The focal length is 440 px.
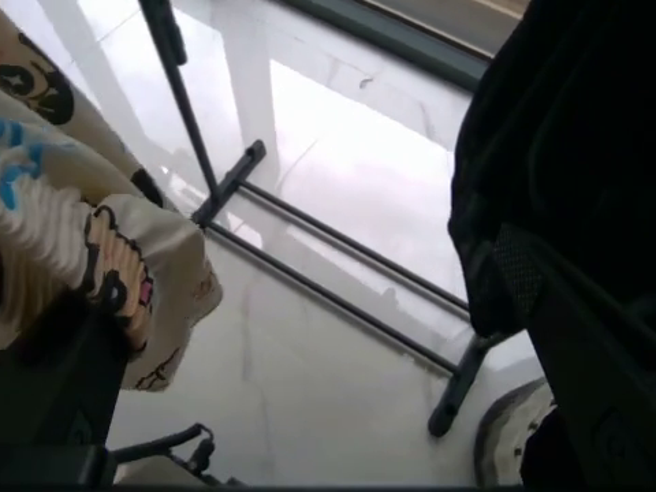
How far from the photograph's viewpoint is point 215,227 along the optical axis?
1144 mm

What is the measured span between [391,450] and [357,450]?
0.072 metres

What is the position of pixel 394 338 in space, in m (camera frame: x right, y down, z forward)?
(0.154, 0.217, 1.053)

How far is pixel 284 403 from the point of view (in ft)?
3.111

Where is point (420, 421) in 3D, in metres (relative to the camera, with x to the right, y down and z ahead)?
(0.197, 0.378, 0.964)

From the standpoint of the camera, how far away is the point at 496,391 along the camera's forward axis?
1012 millimetres

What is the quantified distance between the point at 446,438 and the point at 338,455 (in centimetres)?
23.5

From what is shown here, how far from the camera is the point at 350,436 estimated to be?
932mm

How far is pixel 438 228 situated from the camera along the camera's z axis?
1.204 m

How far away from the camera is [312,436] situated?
3.025 ft

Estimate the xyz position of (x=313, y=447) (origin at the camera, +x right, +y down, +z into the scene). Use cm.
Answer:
(-3.0, 41.9, 91.2)

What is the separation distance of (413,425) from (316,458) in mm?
220

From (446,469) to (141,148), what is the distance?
113.7cm

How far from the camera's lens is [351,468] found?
902mm

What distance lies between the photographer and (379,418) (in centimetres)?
95.8

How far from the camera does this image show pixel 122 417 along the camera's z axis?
0.886 metres

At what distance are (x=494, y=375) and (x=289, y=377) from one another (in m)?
0.465
